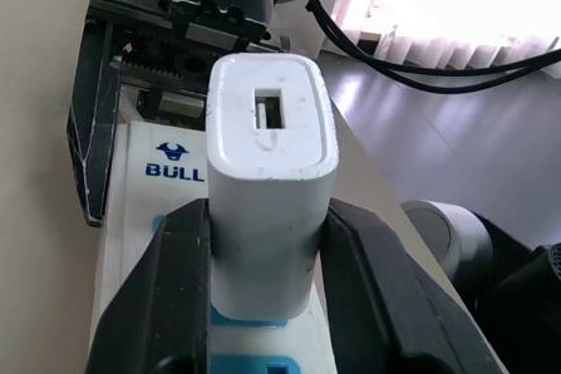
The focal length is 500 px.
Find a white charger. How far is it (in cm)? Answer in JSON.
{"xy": [266, 165], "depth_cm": 8.4}
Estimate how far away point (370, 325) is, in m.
0.067
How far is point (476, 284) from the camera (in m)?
0.345
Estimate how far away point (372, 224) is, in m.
0.086
